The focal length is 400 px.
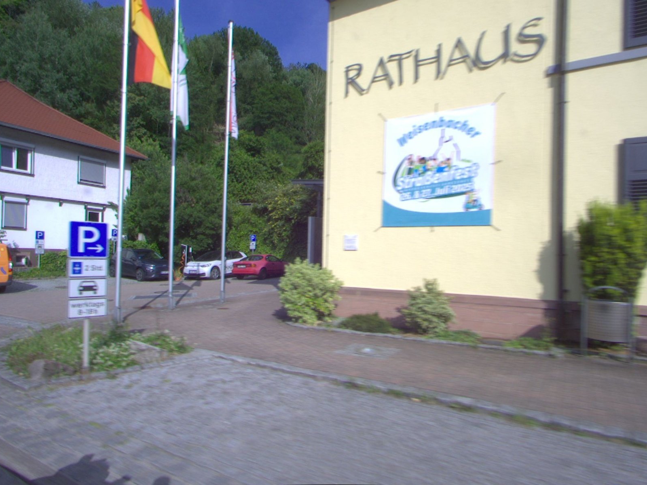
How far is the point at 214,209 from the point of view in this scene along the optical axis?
24294 mm

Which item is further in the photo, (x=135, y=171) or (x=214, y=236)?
(x=135, y=171)

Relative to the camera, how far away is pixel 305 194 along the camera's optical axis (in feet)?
79.0

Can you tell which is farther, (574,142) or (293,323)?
(293,323)

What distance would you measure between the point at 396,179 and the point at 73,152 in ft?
75.1

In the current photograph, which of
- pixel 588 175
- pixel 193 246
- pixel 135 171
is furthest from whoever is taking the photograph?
pixel 135 171

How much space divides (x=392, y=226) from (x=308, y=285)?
1.94m

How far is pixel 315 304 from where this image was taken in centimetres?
766

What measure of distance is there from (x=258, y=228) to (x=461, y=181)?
20.2 m

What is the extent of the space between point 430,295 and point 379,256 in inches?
53.7

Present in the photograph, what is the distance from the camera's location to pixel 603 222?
5.25 m

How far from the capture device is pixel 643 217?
5084mm

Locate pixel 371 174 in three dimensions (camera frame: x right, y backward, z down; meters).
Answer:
(0.96, -7.88, -1.30)

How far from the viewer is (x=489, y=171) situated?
6695 mm

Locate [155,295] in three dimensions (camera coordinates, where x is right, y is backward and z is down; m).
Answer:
(-5.77, -13.76, 1.77)

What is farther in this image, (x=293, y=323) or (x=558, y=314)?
(x=293, y=323)

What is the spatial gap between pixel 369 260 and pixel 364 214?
90cm

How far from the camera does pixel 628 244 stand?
16.8 feet

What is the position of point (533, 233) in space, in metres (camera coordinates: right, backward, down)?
(3.37, -6.33, -0.14)

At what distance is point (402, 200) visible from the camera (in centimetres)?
750

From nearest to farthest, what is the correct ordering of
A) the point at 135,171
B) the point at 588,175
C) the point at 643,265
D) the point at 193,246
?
the point at 643,265
the point at 588,175
the point at 193,246
the point at 135,171

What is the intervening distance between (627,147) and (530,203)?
4.72ft

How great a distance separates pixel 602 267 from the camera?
5.27m
